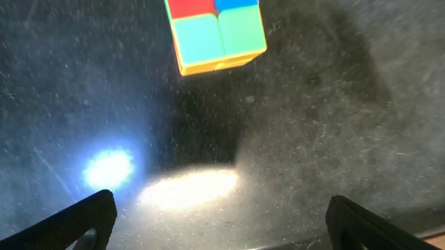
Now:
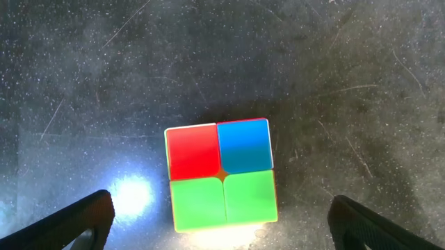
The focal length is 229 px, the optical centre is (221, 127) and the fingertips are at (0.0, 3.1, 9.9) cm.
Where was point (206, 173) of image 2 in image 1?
[203, 10]
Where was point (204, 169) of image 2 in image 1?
[200, 7]
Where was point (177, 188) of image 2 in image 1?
[179, 26]
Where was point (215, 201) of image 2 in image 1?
[213, 35]
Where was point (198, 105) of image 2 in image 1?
out of view
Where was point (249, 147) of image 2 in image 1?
out of view
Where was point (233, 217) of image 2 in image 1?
[229, 48]
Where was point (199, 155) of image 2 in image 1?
out of view
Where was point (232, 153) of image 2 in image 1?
out of view
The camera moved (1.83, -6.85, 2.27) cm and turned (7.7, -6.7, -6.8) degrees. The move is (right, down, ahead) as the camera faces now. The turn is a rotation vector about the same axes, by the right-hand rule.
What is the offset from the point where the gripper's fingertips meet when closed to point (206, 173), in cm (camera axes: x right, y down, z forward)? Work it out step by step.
Same point in image 1: (203, 10)
Lens distortion: small
Without the rotation = (203, 10) rotated by (-7.7, 6.7, 6.8) degrees = (241, 47)
Shift in y = 47 - 173 = -126 px
Pixels from centre = 47 - 127 = -80 px
Depth = (focal length × move down - pixels from centre × move ahead) / shift = (229 × (-6.85) - (-80) × 2.27) / (-126) = (-1568.65 - (-181.6)) / (-126) = -1387.05 / (-126) = 11.0 cm
Right of the camera = (x - centre x) × depth / focal length = (206 - 221) × 11.0 / 229 = -0.7 cm
Down from the camera = (y - centre y) × depth / focal length = (173 - 127) × 11.0 / 229 = 2.2 cm
Offset = (right, down, depth) - fingertips = (-0.7, 2.2, 11.0) - (0.0, 3.1, 9.9) = (-0.7, -0.9, 1.1) cm
If I closed now, would that point be between the fingertips? maybe
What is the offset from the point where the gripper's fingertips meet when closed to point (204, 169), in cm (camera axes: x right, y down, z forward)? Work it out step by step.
Same point in image 1: (200, 7)
Lens distortion: small
Without the rotation = (200, 7) rotated by (-7.7, 6.7, 6.8) degrees = (239, 44)
Shift in y = 44 - 169 = -125 px
Pixels from centre = 44 - 127 = -83 px
Depth = (focal length × move down - pixels from centre × move ahead) / shift = (229 × (-6.85) - (-83) × 2.27) / (-125) = (-1568.65 - (-188.41)) / (-125) = -1380.24 / (-125) = 11.0 cm
Right of the camera = (x - centre x) × depth / focal length = (204 - 221) × 11.0 / 229 = -0.8 cm
Down from the camera = (y - centre y) × depth / focal length = (169 - 127) × 11.0 / 229 = 2.0 cm
Offset = (right, down, depth) - fingertips = (-0.8, 2.0, 11.0) - (0.0, 3.1, 9.9) = (-0.8, -1.1, 1.1) cm
If I closed now, would that point be between the fingertips? maybe
